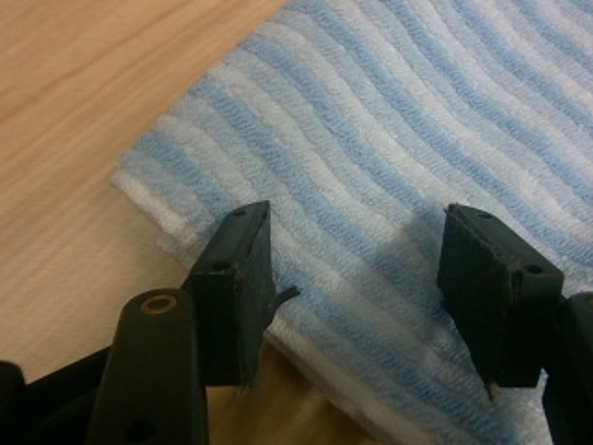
### ok so the point at (304, 366) and the cloth @ (447, 139), which one is further away from the camera in this shot
My answer is the cloth @ (447, 139).

### Work out how far the point at (353, 195) is from the cloth @ (447, 139).
Estimated: 1.6 inches.

### Are the camera and the point at (319, 416) separated by more than 9 inches?
no

### What's the distance to the point at (225, 182) from the camera position?
I'd say 4.1 inches.

### i need the depth for the point at (145, 288)
Roughly 4.5 inches from the viewpoint.

